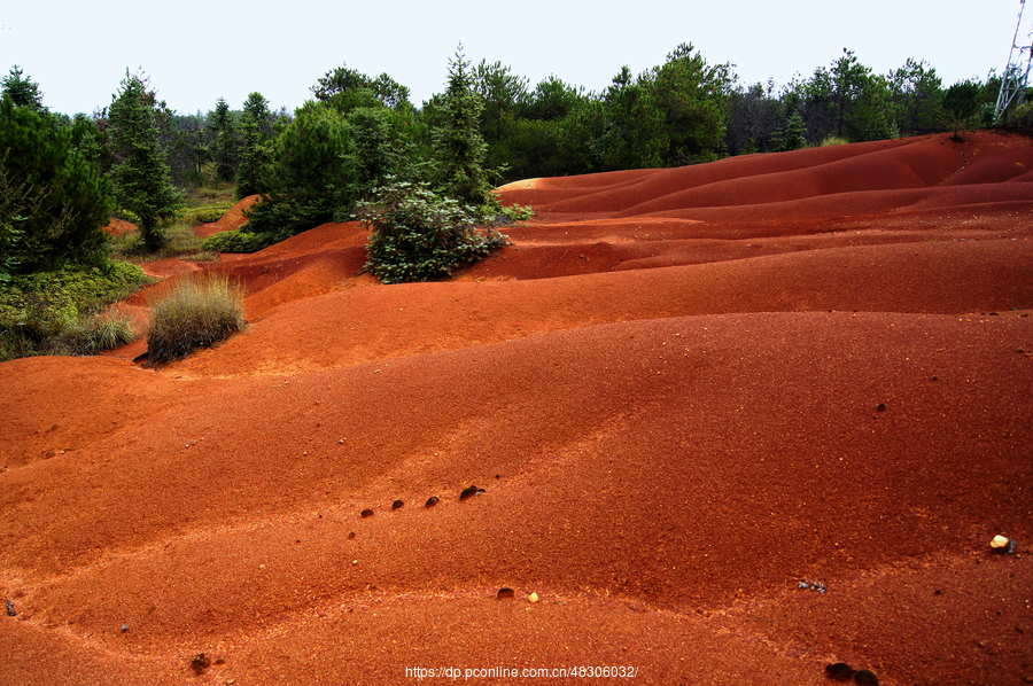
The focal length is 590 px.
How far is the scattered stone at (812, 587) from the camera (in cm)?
288.1
